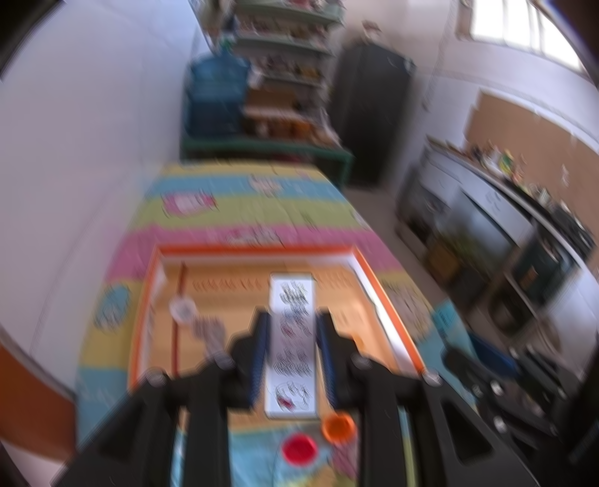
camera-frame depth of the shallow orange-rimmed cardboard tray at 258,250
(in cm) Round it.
32 centimetres, roughly.
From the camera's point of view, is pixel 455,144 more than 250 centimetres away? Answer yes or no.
No.
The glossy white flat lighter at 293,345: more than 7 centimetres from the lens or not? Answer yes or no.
Yes.
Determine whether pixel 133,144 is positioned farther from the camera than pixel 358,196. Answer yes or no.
No.
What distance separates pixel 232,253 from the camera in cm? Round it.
Its depth is about 31 centimetres.
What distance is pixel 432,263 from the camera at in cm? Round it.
That's 129 centimetres.
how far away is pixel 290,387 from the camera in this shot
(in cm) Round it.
About 10 centimetres from the camera.
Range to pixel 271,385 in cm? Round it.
Depth: 10 centimetres.
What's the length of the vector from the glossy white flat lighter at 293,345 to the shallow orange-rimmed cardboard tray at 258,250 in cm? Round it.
~23 centimetres
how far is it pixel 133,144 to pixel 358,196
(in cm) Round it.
That's roughly 197 centimetres.
